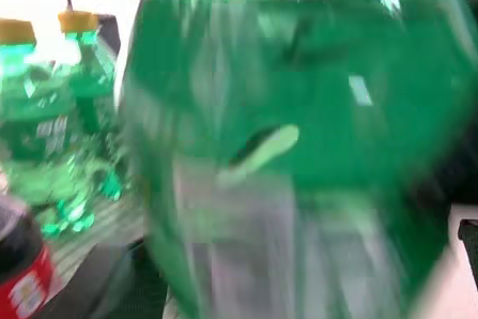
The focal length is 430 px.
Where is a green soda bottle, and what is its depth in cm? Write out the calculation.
Pixel: (86, 63)
Edges: (66, 10), (123, 176)
Span in pixels = √((123 - 66)² + (176 - 10)²) = 176 px
Real span ≈ 14.2 cm
Distance from the camera = focal length × real span / span in pixels = 430 × 14.2 / 176 = 34.7 cm
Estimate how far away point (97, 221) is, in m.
0.354
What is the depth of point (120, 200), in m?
0.385
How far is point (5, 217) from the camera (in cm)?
16.1
